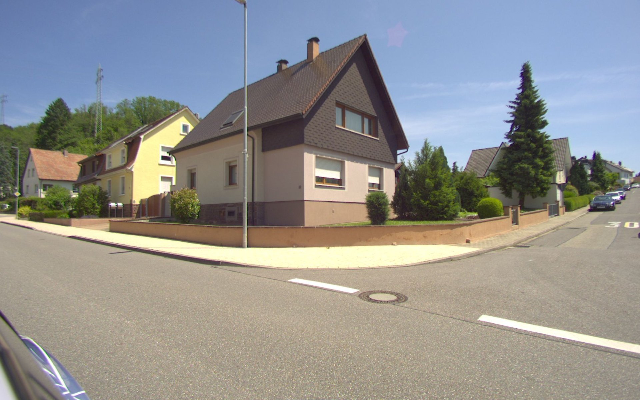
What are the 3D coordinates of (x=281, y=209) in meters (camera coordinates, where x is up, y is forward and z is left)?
(-0.47, 15.44, 1.58)

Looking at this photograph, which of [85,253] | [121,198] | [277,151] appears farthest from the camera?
[121,198]

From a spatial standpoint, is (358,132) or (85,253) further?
(358,132)

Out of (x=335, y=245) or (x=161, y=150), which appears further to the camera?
(x=161, y=150)

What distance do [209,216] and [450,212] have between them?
1290 centimetres

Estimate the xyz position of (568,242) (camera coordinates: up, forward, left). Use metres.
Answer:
(-1.62, 12.71, -9.70)

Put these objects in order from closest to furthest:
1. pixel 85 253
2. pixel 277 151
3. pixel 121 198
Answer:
pixel 85 253
pixel 277 151
pixel 121 198

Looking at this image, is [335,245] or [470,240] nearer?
[335,245]

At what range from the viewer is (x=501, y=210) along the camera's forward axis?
51.5 ft

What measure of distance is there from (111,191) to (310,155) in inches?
968

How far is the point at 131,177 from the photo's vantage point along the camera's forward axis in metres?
27.4

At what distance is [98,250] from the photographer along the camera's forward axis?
12.1 meters

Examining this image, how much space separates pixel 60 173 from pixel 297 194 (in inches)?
2504

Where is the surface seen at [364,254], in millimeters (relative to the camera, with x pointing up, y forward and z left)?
(-1531, 9463, -1421)

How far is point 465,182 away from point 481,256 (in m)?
16.2

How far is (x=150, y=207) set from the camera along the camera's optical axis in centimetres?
2615

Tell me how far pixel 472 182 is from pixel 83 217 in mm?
30991

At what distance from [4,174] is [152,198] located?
72697mm

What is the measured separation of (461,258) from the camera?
8694 mm

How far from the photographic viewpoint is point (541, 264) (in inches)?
312

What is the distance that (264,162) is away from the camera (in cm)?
1629

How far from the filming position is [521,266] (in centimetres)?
780

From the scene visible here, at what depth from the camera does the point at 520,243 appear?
12923 mm
